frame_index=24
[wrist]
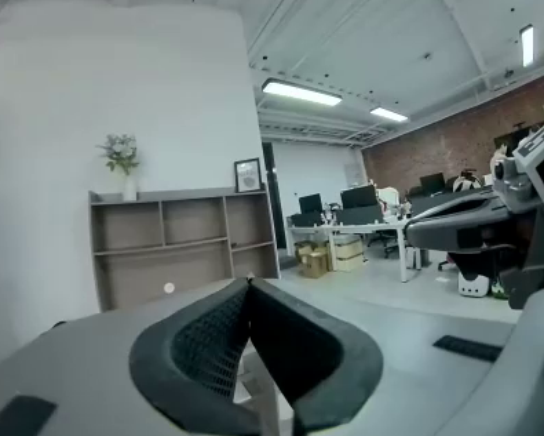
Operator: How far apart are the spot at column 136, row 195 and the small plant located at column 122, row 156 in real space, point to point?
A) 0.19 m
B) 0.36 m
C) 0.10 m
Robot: A)
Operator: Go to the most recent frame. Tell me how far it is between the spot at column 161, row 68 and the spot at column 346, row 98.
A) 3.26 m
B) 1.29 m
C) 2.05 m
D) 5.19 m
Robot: A)
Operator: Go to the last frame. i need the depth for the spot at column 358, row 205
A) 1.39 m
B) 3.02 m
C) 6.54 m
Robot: B)
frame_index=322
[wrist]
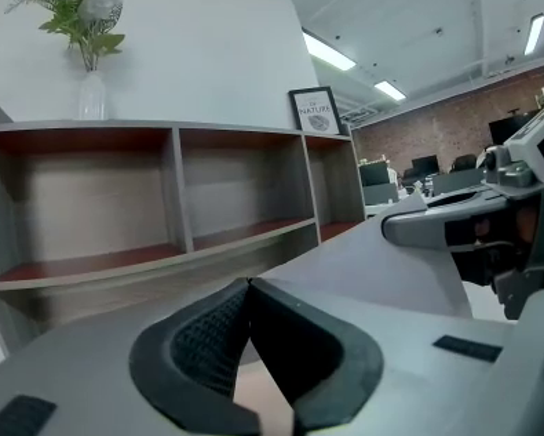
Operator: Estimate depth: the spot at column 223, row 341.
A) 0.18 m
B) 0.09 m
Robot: B)
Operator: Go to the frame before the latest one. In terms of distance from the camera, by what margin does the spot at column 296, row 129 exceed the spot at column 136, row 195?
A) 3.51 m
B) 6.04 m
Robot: A)
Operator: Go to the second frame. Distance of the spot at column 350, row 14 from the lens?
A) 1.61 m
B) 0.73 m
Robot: A)
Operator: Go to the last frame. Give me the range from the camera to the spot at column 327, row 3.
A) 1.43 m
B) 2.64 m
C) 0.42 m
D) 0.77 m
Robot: A)
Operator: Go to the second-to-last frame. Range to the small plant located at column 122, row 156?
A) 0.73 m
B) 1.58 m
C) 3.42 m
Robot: A)
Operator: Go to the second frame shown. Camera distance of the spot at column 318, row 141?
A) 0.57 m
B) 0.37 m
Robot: A)
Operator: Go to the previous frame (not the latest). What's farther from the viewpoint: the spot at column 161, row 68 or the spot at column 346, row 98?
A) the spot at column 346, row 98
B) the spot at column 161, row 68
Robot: A)
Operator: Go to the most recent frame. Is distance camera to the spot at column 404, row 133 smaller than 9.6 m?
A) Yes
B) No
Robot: A)
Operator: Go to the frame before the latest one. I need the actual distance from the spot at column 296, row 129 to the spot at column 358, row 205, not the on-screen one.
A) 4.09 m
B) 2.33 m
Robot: B)
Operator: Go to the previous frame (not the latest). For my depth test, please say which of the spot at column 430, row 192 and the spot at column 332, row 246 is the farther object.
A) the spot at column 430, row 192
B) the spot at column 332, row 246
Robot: A)
